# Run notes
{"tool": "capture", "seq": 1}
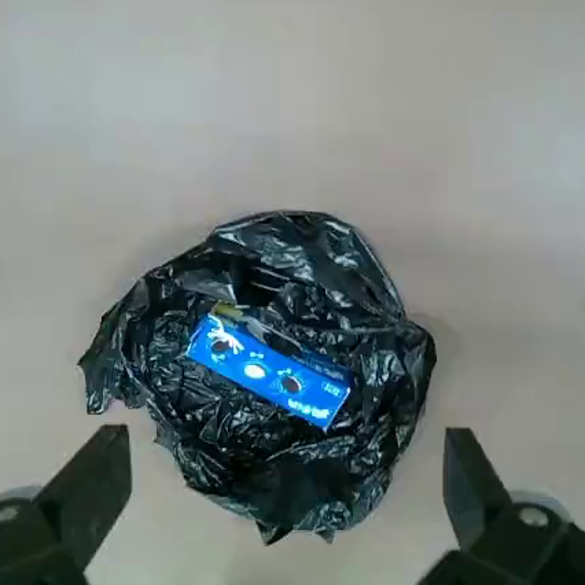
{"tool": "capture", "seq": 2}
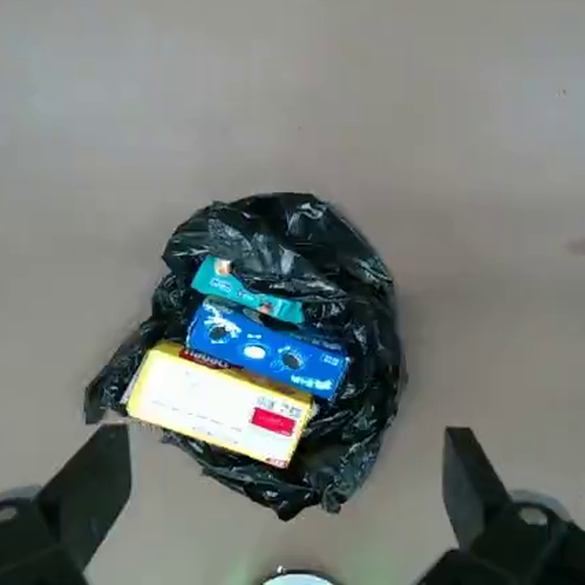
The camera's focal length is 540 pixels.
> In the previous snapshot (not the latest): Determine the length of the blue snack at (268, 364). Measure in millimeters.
176 millimeters.
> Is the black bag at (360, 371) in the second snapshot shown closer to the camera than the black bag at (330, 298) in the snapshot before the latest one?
No.
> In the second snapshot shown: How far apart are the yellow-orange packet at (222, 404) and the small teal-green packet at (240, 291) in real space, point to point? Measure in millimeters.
156 millimeters.
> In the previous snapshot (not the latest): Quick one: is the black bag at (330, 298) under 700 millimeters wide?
Yes.
